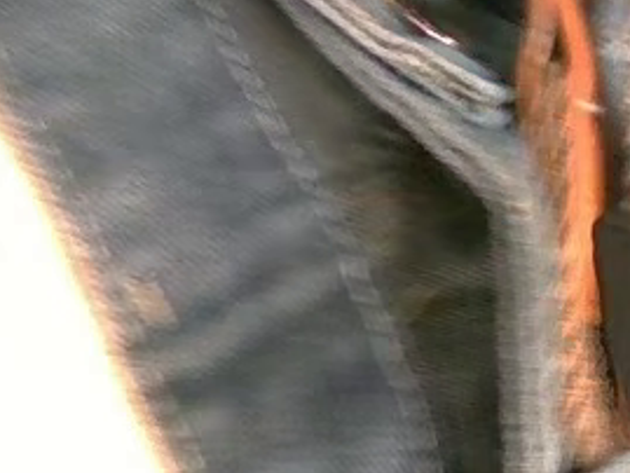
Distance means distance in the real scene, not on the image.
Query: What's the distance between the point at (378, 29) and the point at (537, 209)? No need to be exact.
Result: The distance is about 0.04 meters.
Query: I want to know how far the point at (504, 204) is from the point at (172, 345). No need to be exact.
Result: It comes to 0.05 meters.
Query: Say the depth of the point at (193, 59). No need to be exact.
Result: 0.15 meters from the camera.
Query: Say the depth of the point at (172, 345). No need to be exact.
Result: The point at (172, 345) sits about 0.14 meters away.
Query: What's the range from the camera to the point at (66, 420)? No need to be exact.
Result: Estimated at 0.14 meters.
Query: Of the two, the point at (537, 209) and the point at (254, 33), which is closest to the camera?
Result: The point at (537, 209) is nearer the lens.
